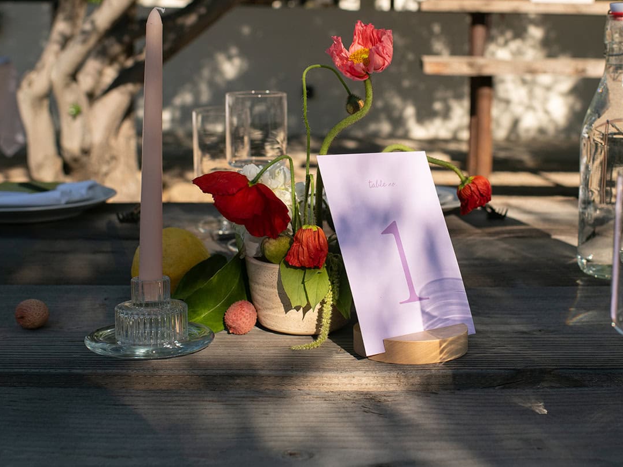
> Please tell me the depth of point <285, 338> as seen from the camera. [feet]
Around 4.2 feet.
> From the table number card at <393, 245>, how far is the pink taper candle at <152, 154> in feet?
Around 0.8 feet.
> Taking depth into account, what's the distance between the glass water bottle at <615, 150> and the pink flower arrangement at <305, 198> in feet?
Around 1.4 feet.
